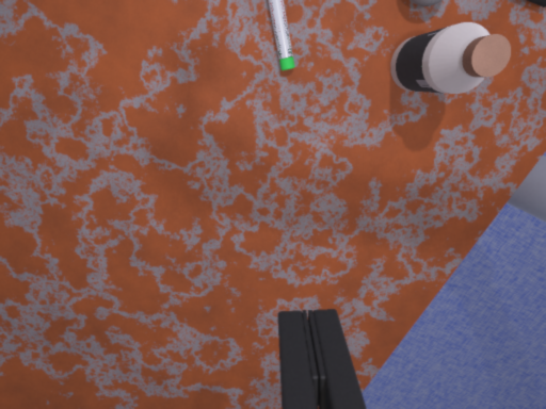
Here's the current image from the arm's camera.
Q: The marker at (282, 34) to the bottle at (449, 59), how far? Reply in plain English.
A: Straight line: 16.4 centimetres.
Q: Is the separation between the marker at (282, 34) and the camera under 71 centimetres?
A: Yes
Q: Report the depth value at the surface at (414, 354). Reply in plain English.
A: Roughly 141.4 centimetres from the viewpoint.
